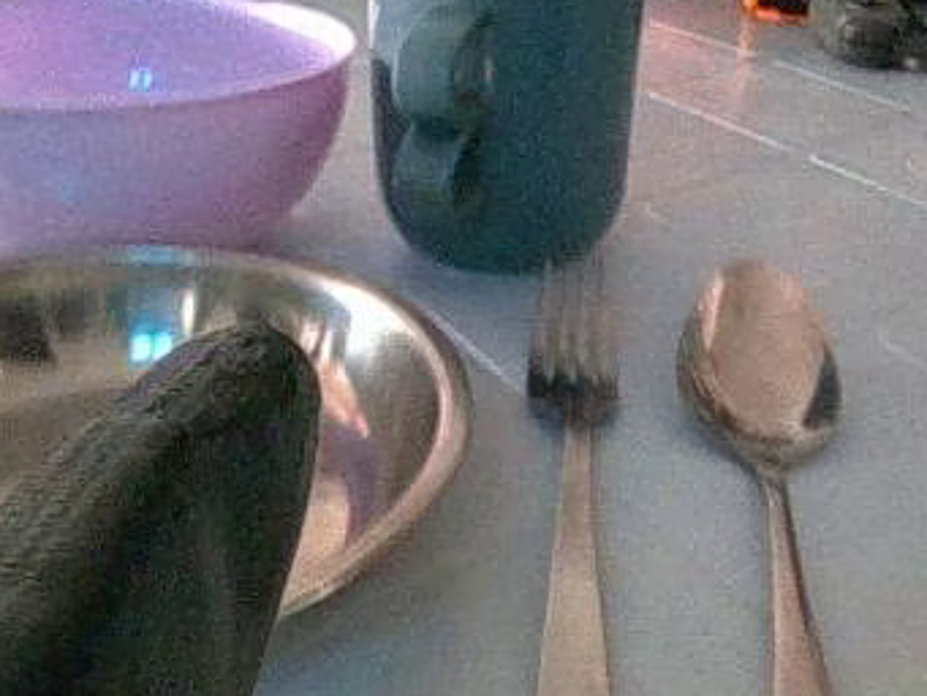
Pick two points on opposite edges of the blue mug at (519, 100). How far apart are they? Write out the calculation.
Actual span ≈ 7.2 cm
Opposite edges: (373, 90), (631, 108)
Apparent span = √((631 - 373)² + (108 - 90)²) = 259 px
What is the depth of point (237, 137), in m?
0.267
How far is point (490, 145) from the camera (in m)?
0.292
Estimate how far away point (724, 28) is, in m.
0.677
